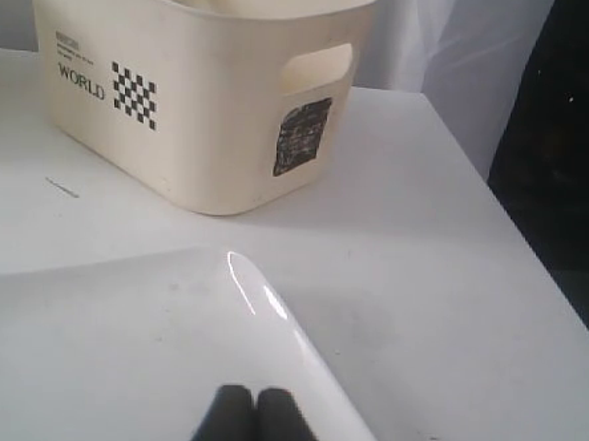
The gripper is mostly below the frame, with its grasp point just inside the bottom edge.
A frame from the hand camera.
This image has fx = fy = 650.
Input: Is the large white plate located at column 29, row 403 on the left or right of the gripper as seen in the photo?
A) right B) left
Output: B
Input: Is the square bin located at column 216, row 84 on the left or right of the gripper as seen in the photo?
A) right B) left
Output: B
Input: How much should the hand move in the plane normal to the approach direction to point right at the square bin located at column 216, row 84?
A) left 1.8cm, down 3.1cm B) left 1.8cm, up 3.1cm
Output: B
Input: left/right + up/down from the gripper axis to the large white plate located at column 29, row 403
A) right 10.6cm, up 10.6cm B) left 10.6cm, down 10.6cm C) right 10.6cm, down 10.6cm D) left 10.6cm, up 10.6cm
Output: B
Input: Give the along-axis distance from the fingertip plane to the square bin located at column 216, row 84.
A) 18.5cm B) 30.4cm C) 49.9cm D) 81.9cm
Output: B
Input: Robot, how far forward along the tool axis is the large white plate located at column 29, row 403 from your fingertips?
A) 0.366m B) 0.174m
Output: B
